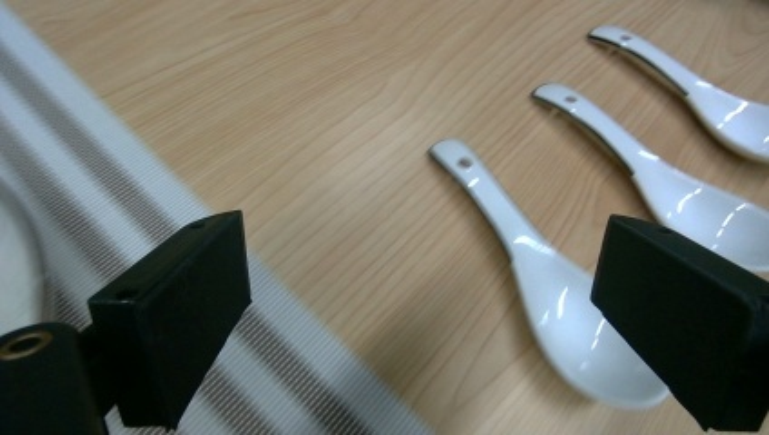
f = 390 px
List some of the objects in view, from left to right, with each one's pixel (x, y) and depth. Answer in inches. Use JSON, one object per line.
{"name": "gray striped placemat", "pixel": [97, 198], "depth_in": 6.7}
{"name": "white ceramic spoon", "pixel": [572, 332], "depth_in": 5.9}
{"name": "white ceramic spoon", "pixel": [737, 229], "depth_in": 6.7}
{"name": "white ceramic spoon", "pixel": [742, 125], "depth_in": 8.1}

